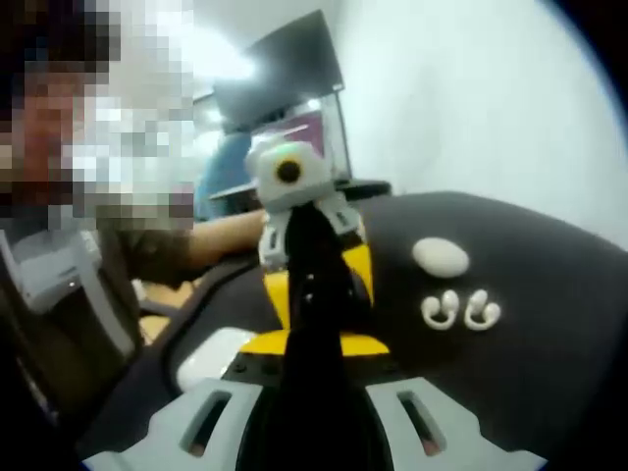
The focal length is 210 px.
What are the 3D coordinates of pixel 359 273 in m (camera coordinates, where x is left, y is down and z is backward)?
(-0.032, 0.027, -0.146)

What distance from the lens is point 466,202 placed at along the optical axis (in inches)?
17.84

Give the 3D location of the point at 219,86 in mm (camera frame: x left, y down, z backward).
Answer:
(476, -744, -751)

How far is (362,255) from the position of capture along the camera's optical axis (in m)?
0.155

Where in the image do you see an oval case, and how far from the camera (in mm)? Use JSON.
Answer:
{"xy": [442, 256], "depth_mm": 160}

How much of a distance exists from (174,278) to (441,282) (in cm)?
40.2

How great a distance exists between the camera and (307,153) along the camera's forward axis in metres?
0.184

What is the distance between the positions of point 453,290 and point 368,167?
158.8 cm

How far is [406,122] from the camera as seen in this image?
2.779 feet

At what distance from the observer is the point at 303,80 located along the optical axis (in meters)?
0.558

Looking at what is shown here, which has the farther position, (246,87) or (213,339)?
(246,87)

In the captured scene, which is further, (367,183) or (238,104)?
(367,183)

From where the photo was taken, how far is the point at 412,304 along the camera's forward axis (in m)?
0.143

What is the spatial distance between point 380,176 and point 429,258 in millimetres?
1358

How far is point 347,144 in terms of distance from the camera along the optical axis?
6.623 ft

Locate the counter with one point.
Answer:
(549,293)

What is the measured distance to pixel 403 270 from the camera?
197 mm

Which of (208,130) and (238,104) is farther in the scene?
(208,130)

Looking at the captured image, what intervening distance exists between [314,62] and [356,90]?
3.353 ft
